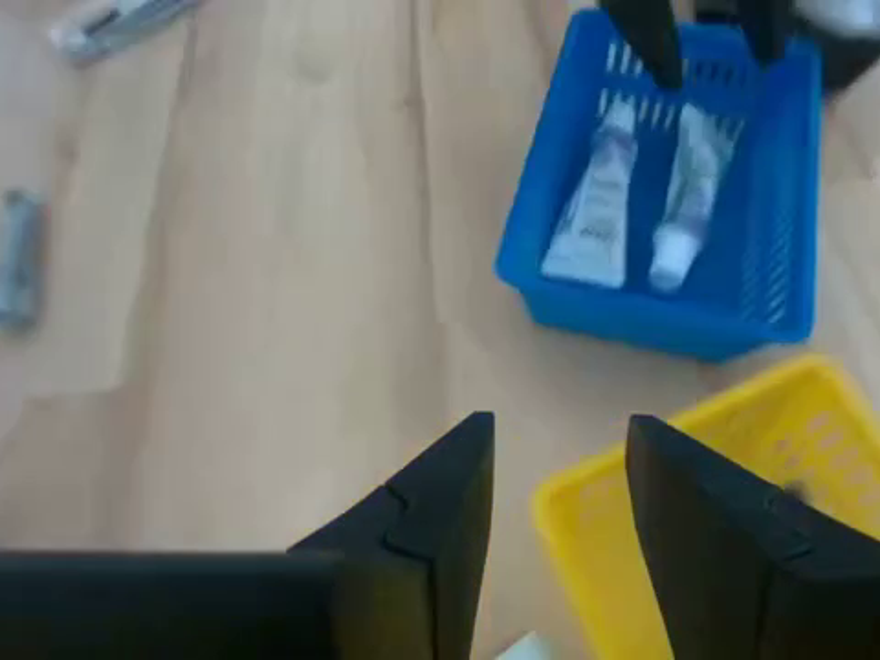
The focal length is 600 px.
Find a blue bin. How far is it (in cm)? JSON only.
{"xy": [743, 303], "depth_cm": 26.3}
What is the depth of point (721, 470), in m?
0.082
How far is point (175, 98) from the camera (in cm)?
32.8
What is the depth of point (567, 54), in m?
0.261
